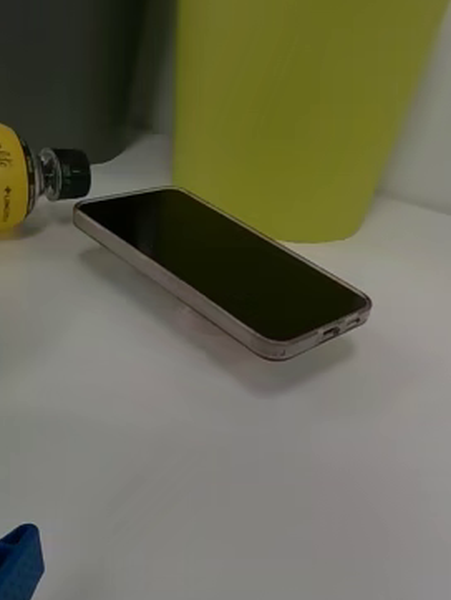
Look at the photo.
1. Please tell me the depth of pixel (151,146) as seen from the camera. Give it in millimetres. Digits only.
609
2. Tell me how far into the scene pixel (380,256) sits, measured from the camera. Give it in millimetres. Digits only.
485
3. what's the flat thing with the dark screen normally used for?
making calls and using apps
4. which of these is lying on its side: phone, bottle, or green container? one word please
bottle
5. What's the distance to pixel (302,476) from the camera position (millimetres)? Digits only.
267
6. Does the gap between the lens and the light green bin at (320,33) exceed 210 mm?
yes
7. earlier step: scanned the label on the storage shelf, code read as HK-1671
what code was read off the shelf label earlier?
HK-1671
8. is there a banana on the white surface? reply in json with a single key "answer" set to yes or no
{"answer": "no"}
